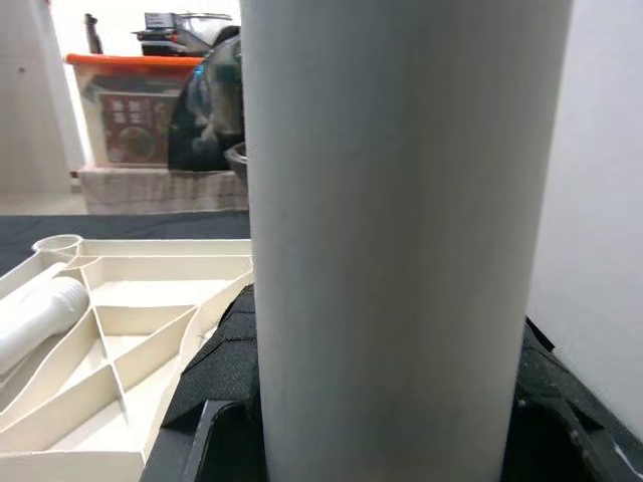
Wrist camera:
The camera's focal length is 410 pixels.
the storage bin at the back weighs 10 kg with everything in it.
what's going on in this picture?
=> a big smooth grey cylinder stands up close between black gripper parts, with a cream divided tray on a dark surface to the left and a cluttered storage bin in the background.
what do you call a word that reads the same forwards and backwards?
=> a palindrome
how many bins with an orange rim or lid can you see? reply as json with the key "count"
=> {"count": 1}
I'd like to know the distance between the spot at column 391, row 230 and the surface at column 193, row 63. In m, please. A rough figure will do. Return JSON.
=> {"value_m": 1.01}
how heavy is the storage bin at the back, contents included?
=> it weighs 10 kg with everything in it.
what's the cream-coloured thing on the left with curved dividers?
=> a compartment tray
